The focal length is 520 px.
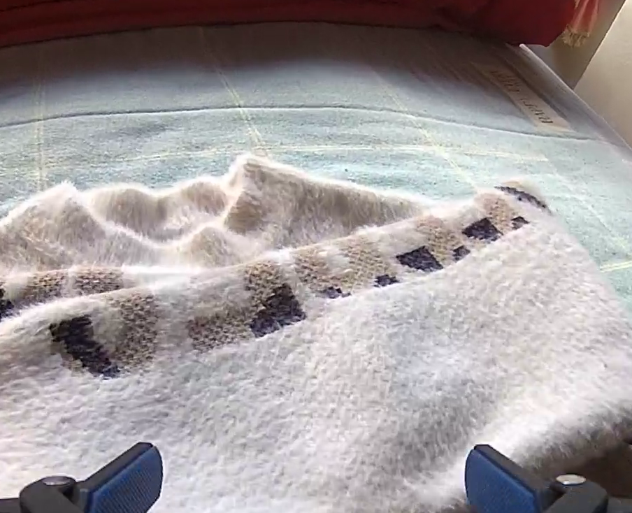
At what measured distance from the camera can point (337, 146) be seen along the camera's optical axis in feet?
1.312

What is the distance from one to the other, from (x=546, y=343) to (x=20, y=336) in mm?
234

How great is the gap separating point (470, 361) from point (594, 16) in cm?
195.2

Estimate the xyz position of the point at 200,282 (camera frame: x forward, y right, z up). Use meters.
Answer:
(0.236, -0.053, -0.011)

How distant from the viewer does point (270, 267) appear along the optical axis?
0.820ft

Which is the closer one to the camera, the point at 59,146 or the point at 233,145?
the point at 59,146

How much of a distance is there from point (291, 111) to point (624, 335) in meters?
0.303

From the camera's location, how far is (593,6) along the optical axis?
1.599 meters

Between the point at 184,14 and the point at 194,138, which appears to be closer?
the point at 194,138

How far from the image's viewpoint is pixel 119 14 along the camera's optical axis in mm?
460

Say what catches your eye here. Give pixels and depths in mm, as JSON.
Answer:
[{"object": "half-folded sweater", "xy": [293, 416], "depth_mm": 201}]

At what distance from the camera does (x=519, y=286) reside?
0.831 feet

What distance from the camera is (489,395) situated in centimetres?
20.7

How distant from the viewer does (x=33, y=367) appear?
0.601 feet

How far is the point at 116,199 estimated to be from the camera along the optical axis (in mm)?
277

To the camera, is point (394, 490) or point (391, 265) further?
point (391, 265)

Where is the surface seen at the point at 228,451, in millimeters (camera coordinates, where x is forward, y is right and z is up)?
(186, -33, -73)

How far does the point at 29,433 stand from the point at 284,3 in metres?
0.530
